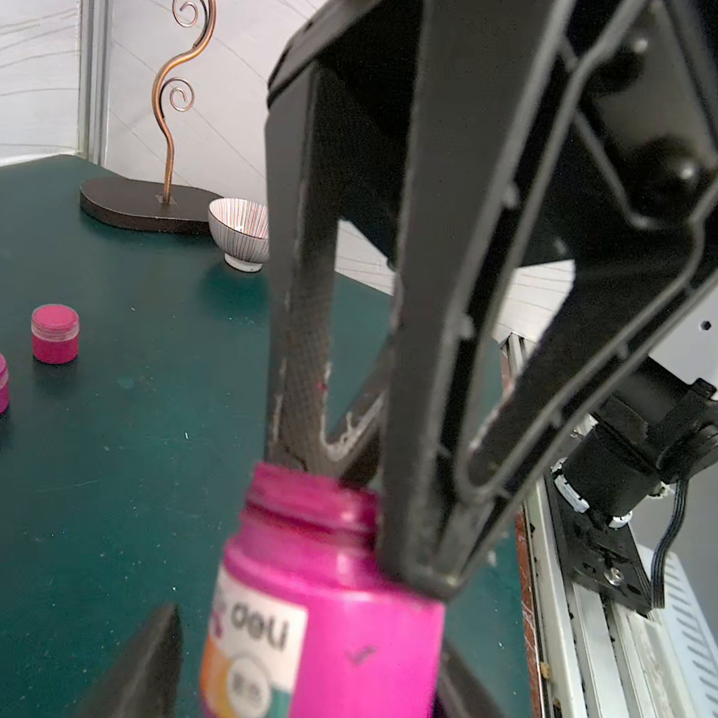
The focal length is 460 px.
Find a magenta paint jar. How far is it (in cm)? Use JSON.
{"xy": [321, 649], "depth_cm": 6.1}
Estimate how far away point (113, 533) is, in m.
0.277
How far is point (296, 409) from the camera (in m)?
0.085
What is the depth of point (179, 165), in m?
0.733
